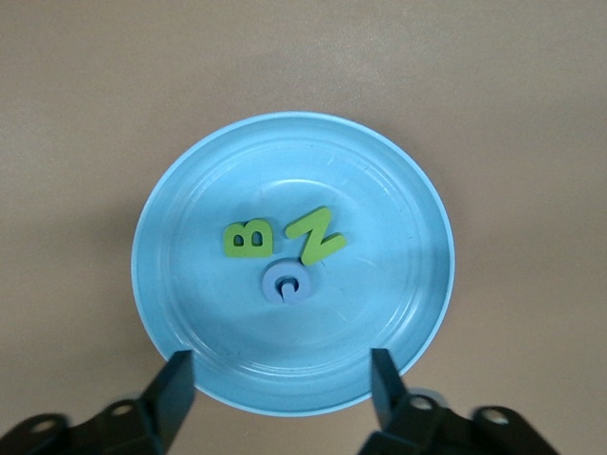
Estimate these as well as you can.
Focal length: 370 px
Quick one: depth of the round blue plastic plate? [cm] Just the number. 23.4
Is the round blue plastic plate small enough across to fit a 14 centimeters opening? no
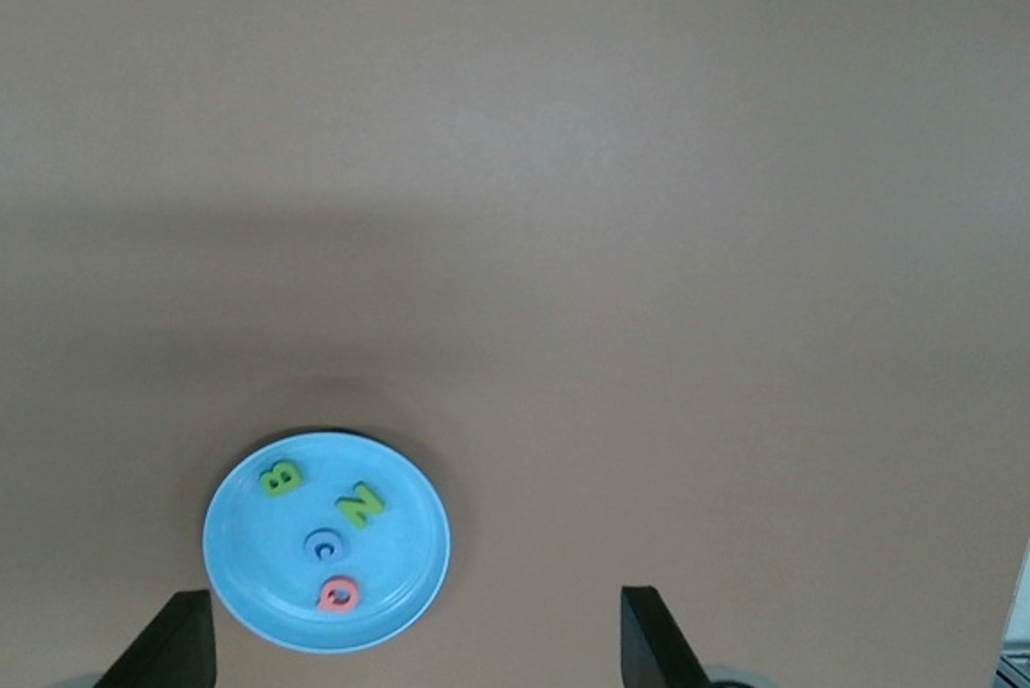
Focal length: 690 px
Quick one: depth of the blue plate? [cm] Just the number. 57.0
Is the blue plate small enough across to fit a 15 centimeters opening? no
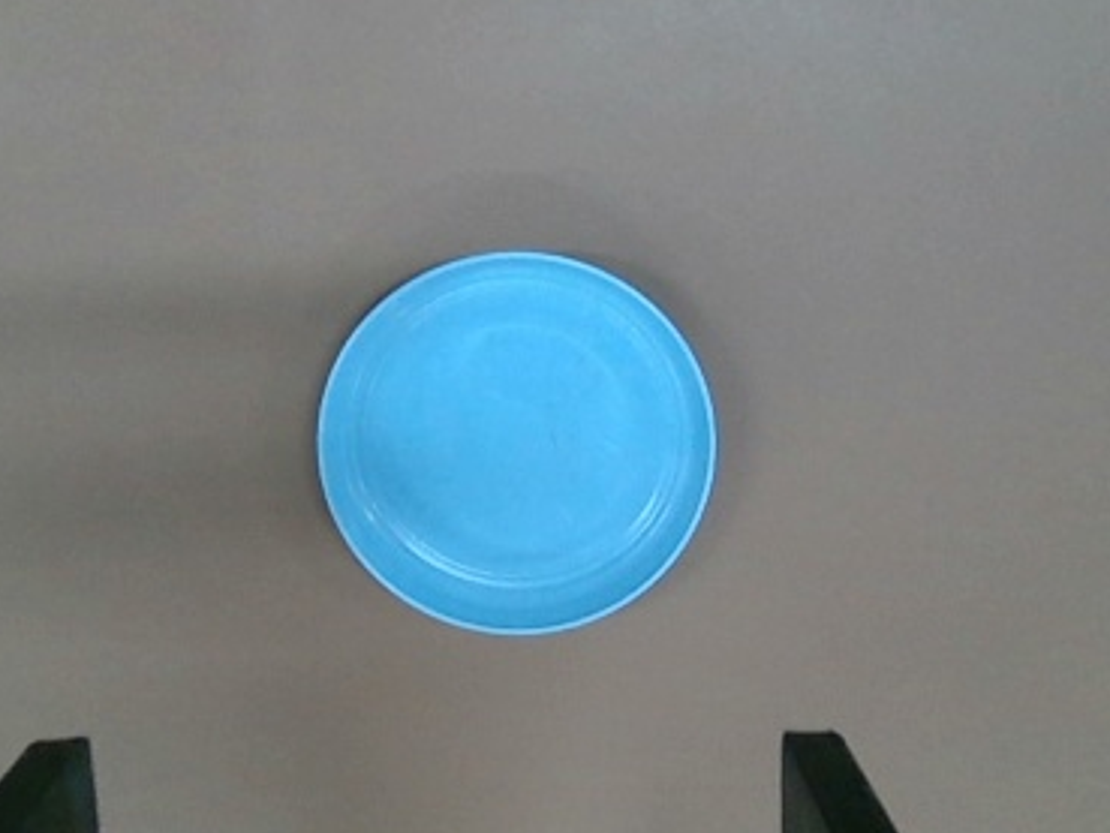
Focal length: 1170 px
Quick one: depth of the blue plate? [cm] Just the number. 59.5
